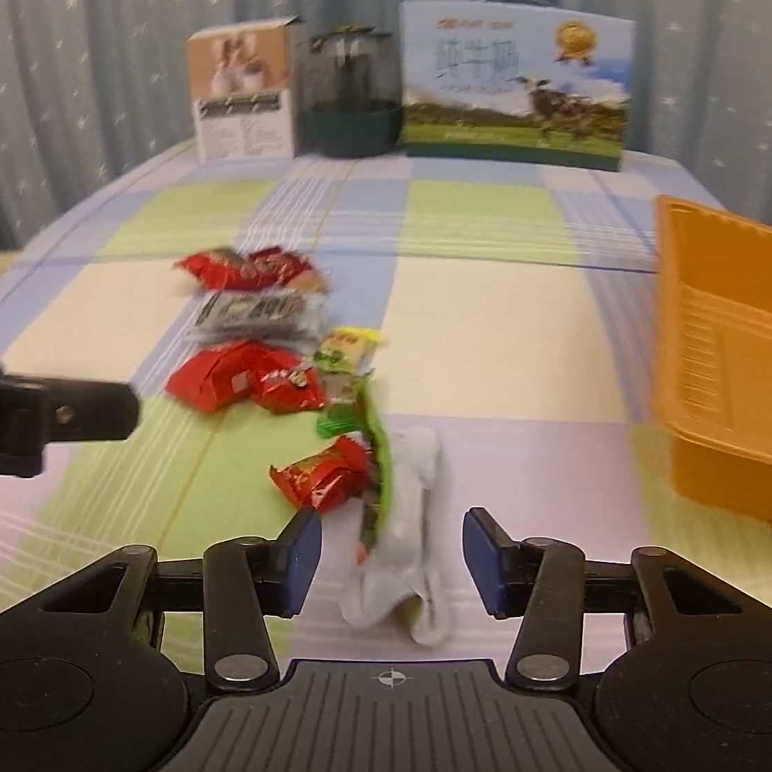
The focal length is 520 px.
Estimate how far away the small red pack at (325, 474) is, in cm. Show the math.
Actual span: about 2.4 cm
Endpoints: (316, 455), (340, 505)
Span in pixels = sqrt((340 - 316)^2 + (505 - 455)^2) = 55 px
Distance from the camera = focal length * actual span / span in pixels = 520 * 2.4 / 55 = 22.7 cm
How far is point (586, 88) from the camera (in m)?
0.50
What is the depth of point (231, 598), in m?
0.07
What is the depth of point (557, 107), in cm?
51.9
